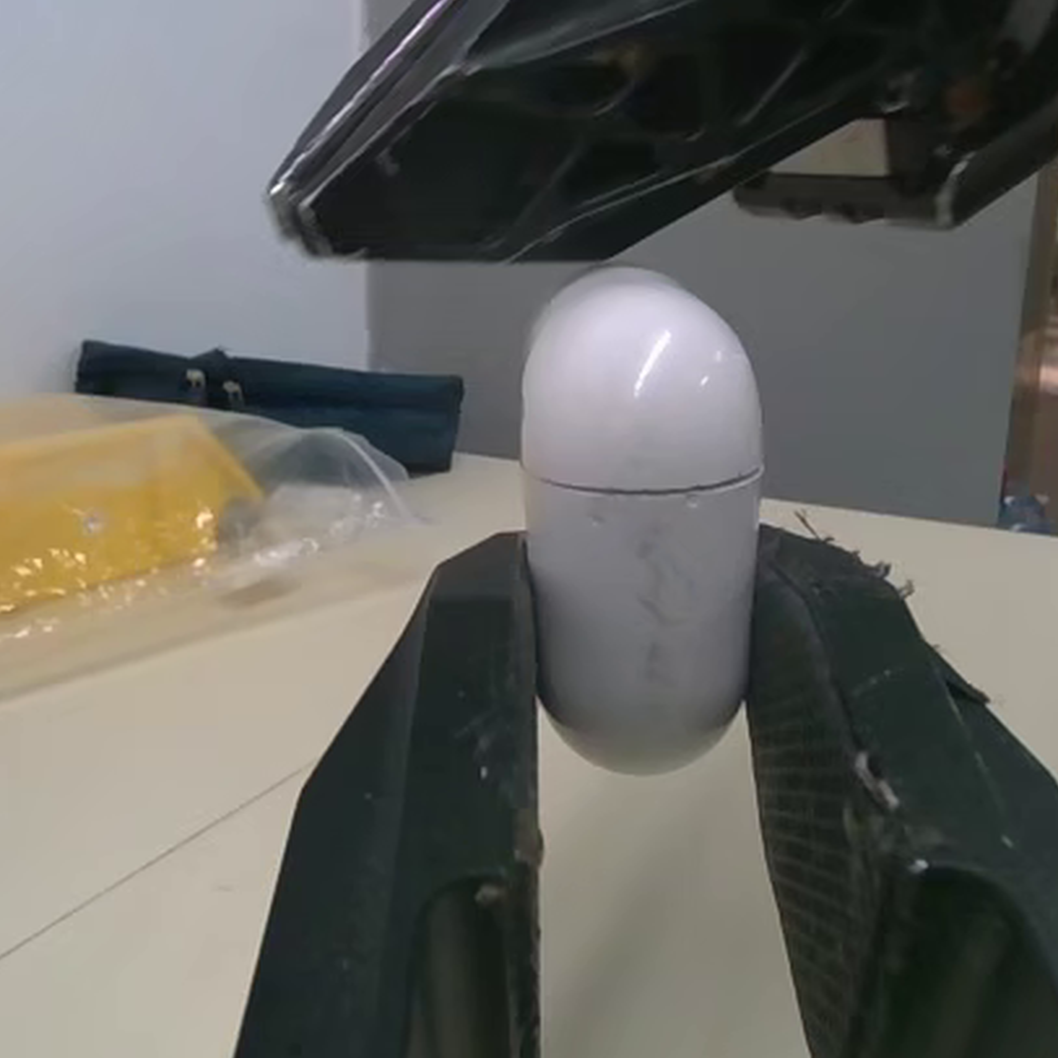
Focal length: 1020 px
How wide is the white earbud case, for grasping purposes? (in m) Roughly is fine. Answer: About 0.02 metres
How long is the white earbud case from one end to the other? (in m) Roughly is fine. Answer: About 0.04 metres
Work out how far the white earbud case is from the camera's viewpoint. (in m) Roughly is fine. Answer: About 0.08 metres
